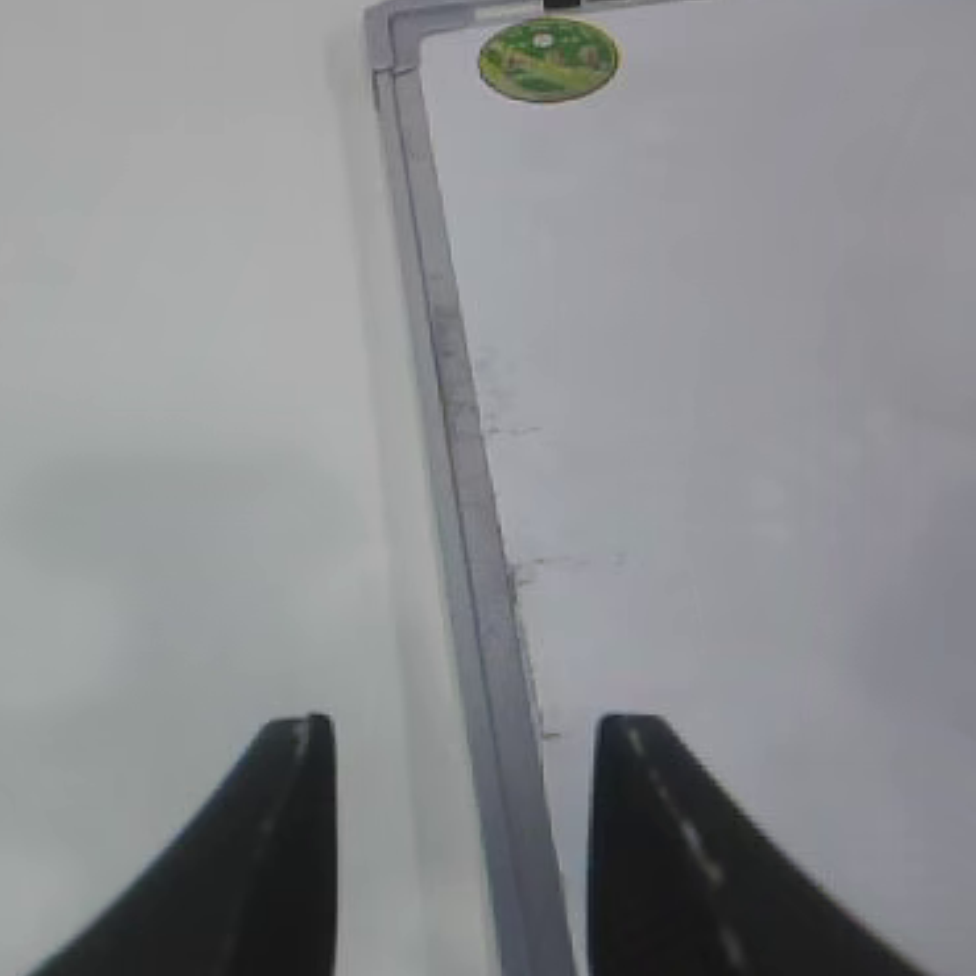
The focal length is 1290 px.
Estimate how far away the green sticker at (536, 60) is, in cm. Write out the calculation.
Physical span ≈ 5.4 cm
Edges: (481, 60), (618, 60)
Span in pixels = 618 - 481 = 137 px
Distance = focal length * physical span / span in pixels = 1290 * 5.4 / 137 = 50.8 cm
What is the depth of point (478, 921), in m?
0.306
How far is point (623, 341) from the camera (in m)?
0.418
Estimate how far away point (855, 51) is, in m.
0.505
